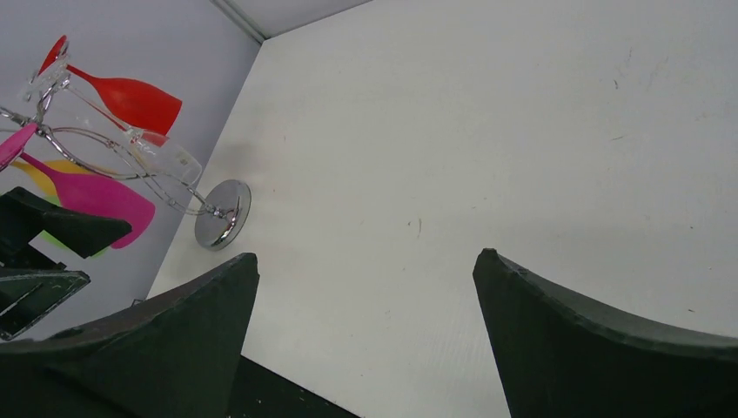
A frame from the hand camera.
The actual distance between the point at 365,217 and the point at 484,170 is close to 175 mm.
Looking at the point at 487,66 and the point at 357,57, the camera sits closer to the point at 487,66.
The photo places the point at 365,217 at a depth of 536 mm.
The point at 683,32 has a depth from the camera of 390 mm.
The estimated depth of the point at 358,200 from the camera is 558 mm.
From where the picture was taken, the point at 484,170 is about 457 mm away.
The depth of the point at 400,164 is 540 mm.
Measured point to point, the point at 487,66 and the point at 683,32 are 211 mm apart.
